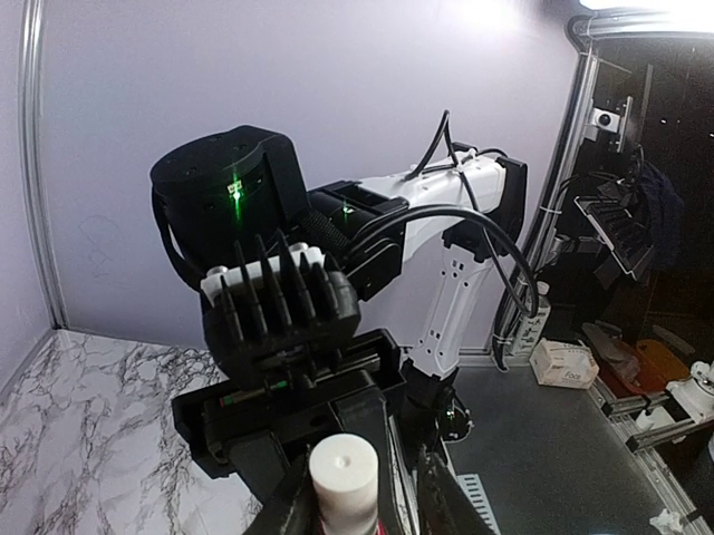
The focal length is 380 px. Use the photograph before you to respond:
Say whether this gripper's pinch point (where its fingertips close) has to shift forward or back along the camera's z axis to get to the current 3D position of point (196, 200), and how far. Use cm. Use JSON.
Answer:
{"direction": "forward", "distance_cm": 5.9}

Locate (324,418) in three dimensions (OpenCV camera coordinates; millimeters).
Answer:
(-16, 58, 143)

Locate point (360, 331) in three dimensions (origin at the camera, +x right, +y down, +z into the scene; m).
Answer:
(-0.007, 0.117, 0.772)

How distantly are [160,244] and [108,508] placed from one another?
1.522 feet

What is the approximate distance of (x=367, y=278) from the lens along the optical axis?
235mm

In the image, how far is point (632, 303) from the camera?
4.459 ft

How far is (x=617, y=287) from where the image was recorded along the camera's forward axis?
1.31 meters

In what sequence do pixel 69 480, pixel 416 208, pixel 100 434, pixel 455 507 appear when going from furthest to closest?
pixel 100 434, pixel 69 480, pixel 416 208, pixel 455 507

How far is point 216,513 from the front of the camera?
40.4 centimetres

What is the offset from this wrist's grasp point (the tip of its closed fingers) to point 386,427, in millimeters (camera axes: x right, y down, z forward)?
(8, 5, 43)

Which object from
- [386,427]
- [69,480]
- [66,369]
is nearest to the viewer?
[386,427]

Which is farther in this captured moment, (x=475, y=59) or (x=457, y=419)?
(x=457, y=419)

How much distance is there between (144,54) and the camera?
48.2 cm

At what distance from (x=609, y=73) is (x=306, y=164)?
0.60m

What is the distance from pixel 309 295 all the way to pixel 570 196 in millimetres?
729

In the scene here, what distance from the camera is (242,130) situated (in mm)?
184

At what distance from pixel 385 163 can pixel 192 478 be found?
0.58m

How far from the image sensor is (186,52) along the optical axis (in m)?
0.49

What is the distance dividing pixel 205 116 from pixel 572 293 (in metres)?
1.37

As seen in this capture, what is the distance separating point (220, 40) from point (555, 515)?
0.93m

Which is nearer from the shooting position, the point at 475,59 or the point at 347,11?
the point at 347,11

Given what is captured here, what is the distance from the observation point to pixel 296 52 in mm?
521

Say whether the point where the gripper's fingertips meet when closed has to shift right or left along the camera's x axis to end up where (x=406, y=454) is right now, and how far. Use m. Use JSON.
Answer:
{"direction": "right", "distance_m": 0.067}

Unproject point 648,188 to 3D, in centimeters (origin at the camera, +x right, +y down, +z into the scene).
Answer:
(104.1, -31.4, 108.4)

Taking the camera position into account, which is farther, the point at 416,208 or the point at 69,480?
the point at 69,480

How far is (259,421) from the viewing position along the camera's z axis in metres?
0.13

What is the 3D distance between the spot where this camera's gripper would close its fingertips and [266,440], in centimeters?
5.0
